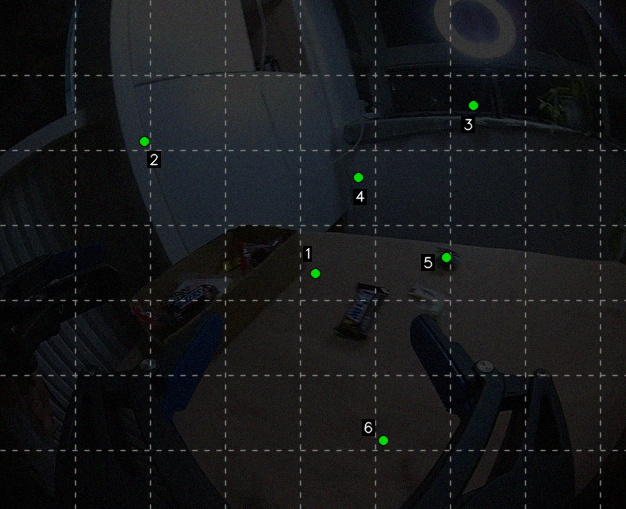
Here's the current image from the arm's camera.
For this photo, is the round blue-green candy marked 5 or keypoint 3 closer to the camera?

round blue-green candy marked 5

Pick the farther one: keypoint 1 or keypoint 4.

keypoint 4

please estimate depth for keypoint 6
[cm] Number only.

14.1

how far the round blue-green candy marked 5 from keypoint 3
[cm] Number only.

134.6

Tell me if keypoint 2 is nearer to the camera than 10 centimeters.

no

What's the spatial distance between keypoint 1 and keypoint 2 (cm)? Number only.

36.1

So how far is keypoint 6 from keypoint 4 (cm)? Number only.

80.6

